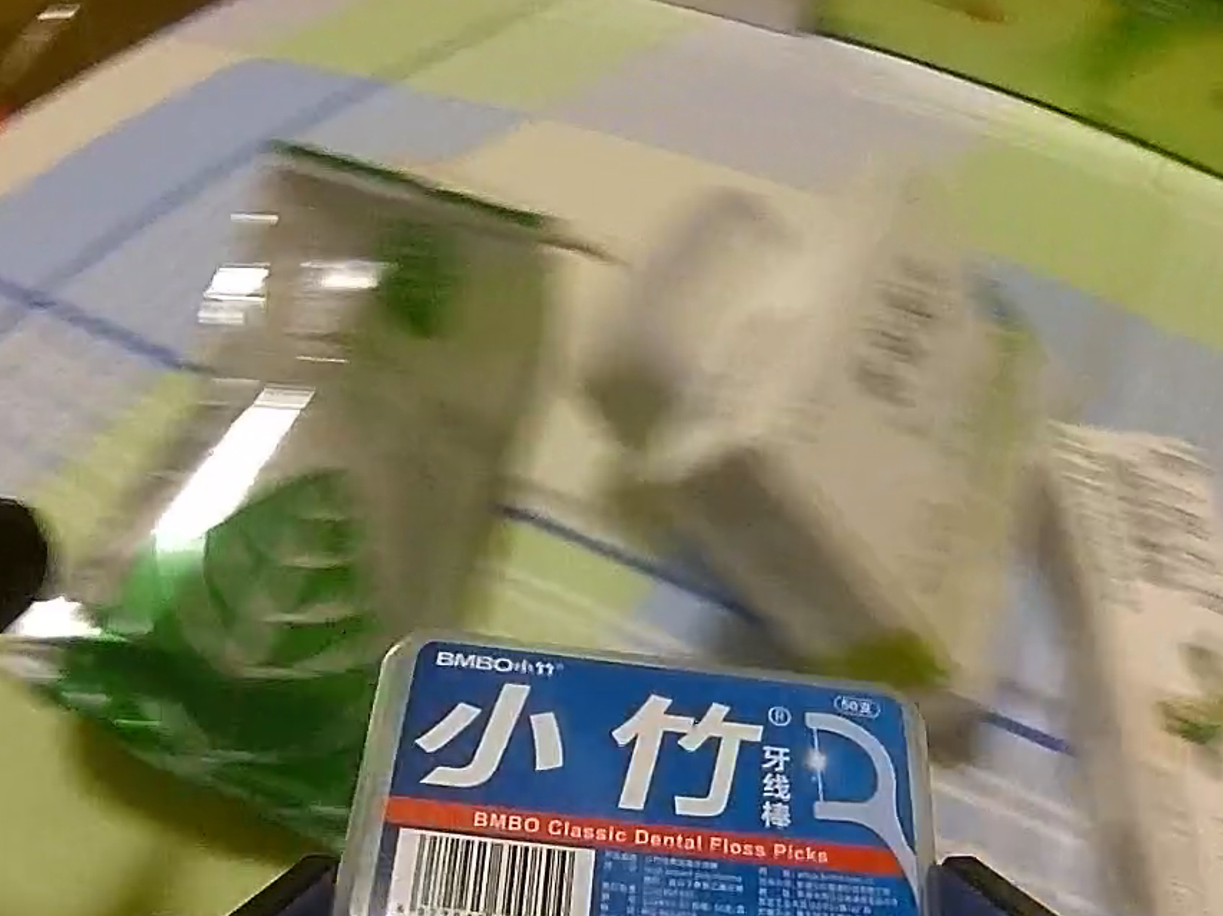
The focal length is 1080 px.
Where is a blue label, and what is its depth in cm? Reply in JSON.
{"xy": [575, 812], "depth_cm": 13.0}
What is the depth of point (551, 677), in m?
0.141
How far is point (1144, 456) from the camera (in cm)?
22.0
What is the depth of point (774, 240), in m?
0.222
